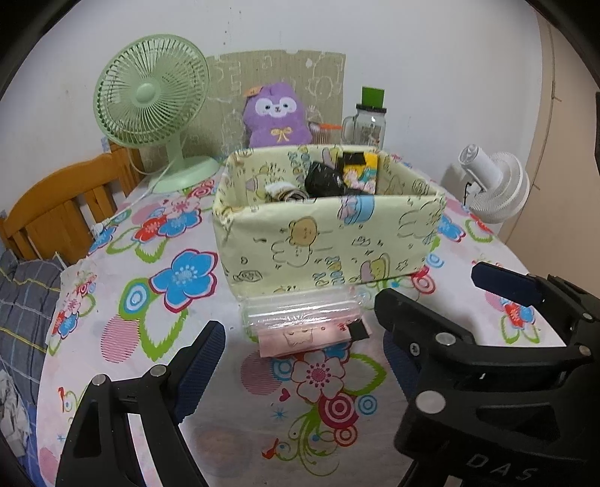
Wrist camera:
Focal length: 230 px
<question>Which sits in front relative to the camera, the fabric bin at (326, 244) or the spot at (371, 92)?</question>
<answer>fabric bin at (326, 244)</answer>
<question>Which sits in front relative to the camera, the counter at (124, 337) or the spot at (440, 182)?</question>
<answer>counter at (124, 337)</answer>
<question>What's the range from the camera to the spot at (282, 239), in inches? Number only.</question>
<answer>6.3</answer>
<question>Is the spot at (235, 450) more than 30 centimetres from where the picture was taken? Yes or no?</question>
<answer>no</answer>
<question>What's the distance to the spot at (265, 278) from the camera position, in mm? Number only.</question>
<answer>184</answer>
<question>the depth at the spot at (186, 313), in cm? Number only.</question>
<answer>19.9</answer>
